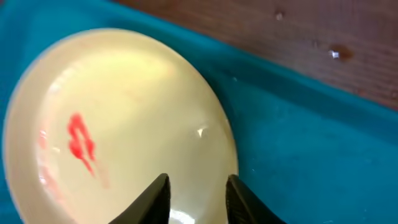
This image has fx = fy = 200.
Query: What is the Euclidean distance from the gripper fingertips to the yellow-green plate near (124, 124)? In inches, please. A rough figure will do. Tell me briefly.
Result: The gap is 3 in.
